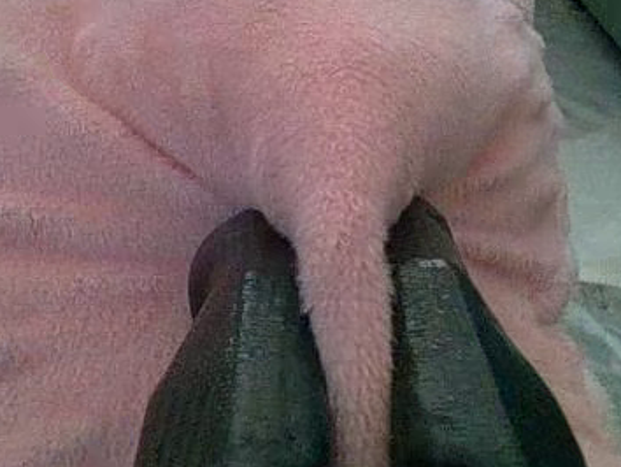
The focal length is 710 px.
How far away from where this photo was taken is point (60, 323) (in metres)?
0.101

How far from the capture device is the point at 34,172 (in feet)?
0.373

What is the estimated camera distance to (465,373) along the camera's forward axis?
6.3 centimetres

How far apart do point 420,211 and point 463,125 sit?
0.023 m

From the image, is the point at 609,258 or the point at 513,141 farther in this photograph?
the point at 609,258

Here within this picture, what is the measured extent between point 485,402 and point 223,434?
0.022m

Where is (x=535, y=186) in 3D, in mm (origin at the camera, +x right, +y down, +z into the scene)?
(39, -8, 127)

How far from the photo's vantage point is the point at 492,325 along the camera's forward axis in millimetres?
68

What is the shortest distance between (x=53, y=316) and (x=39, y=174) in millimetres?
25

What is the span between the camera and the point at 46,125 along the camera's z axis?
0.116 meters

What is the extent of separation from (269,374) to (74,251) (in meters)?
0.058

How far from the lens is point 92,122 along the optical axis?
0.375 ft

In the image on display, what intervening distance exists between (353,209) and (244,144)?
2.1cm

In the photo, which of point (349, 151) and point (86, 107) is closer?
point (349, 151)

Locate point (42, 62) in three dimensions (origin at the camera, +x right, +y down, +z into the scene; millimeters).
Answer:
(-48, -31, 123)

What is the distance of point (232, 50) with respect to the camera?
0.093m

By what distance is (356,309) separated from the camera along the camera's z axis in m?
0.066

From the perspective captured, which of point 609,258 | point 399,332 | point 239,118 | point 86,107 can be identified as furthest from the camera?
point 609,258

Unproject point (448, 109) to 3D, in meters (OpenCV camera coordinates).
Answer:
(0.017, -0.015, 0.089)

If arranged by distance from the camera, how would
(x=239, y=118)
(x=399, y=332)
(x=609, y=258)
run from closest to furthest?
(x=399, y=332)
(x=239, y=118)
(x=609, y=258)

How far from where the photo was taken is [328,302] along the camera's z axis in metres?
0.066

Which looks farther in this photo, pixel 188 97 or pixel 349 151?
pixel 188 97

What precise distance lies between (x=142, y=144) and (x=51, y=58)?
30 mm
